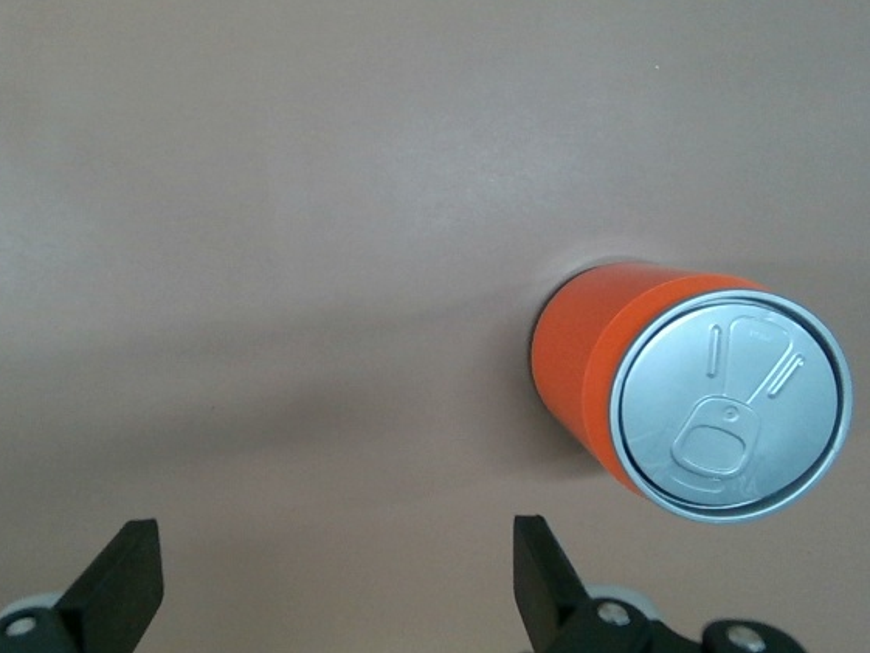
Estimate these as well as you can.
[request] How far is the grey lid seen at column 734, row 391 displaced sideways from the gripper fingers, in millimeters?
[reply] 256 millimeters right.
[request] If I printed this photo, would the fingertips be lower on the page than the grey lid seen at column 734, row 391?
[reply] Yes.
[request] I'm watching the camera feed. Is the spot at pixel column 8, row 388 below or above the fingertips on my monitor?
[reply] Above.
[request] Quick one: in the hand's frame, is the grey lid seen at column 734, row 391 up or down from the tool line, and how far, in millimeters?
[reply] 25 millimeters down.
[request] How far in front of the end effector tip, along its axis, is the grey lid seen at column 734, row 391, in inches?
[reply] Around 9.4 inches.
